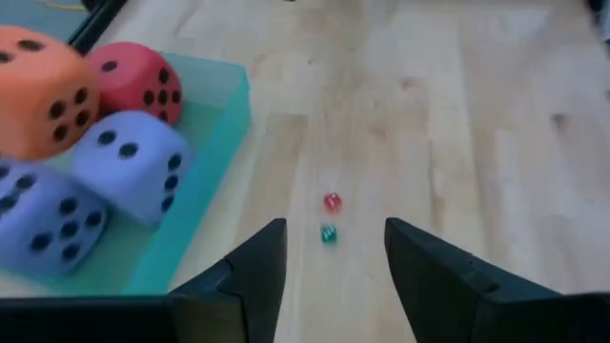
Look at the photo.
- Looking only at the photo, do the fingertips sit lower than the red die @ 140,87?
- Yes.
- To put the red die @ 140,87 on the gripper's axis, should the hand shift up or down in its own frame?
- Up.
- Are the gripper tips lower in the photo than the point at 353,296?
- No.
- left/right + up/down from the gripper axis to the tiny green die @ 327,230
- 0.3 in right; 3.6 in down.
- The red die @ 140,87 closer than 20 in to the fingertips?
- Yes.
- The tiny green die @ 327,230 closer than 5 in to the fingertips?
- No.
